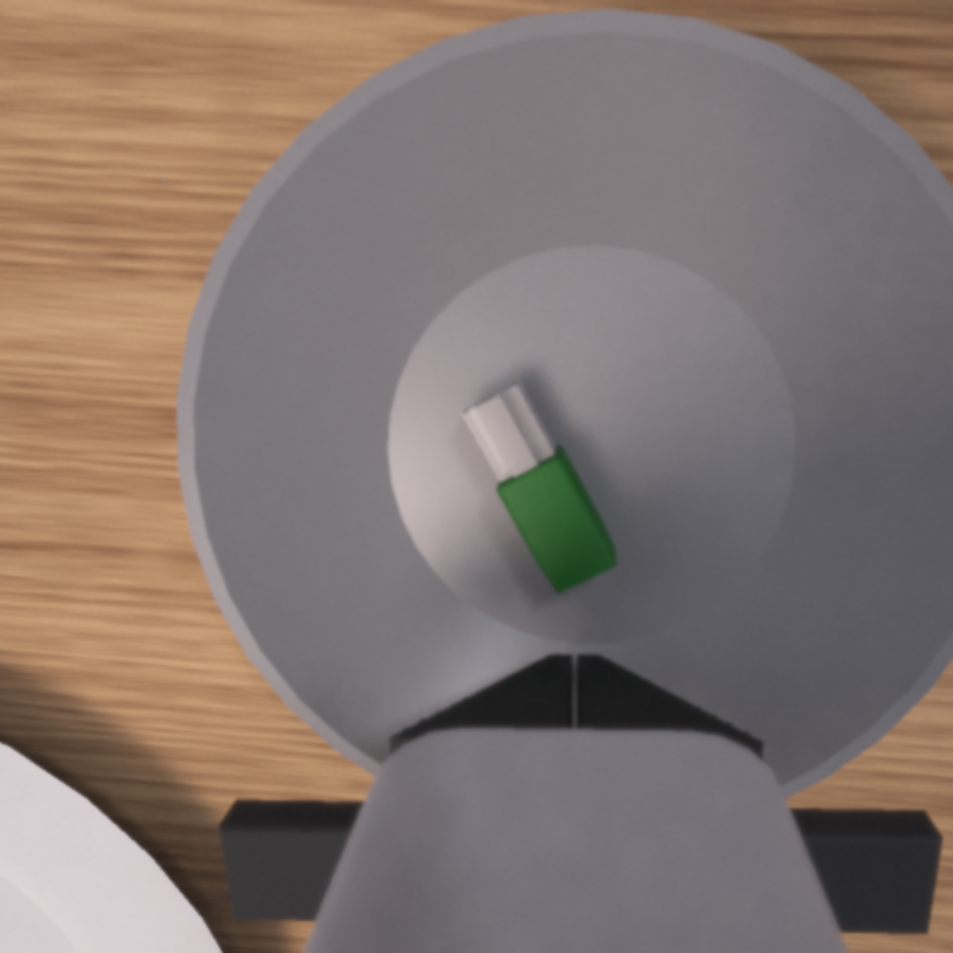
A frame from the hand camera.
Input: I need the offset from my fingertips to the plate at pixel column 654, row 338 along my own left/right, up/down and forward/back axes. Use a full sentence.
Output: The arm brings its fingertips to the plate at pixel column 654, row 338 by translating the gripper 0.6 inches right, 2.6 inches up and 0.5 inches forward.
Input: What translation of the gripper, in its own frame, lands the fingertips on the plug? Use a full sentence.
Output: The fingertips will meet the plug after a gripper-frame move of 0.3 inches left, 1.6 inches up and 0.0 inches forward.
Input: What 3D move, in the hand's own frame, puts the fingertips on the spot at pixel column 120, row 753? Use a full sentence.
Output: Relative to the jaws and in their own frame, the spot at pixel column 120, row 753 is 4.2 inches left, 1.2 inches down and 0.7 inches forward.
